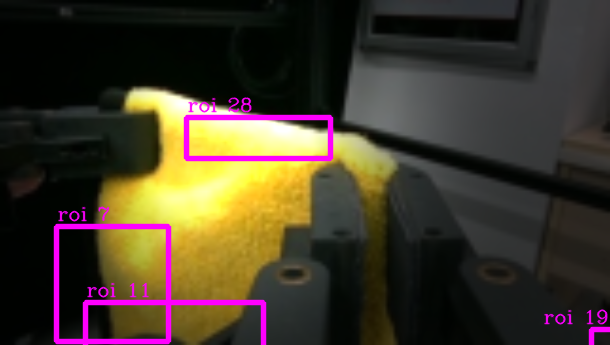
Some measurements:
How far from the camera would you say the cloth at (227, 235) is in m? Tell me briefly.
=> I'd estimate 0.14 metres.
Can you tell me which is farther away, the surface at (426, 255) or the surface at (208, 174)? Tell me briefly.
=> The surface at (208, 174) is deeper.
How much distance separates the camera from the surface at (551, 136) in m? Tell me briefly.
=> Roughly 1.24 metres.
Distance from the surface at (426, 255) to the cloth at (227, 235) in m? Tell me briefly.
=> My estimate is 0.08 metres.
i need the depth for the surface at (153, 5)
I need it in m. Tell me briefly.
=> Its depth is about 1.20 metres.
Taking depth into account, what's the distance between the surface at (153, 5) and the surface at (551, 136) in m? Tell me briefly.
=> My estimate is 1.12 metres.
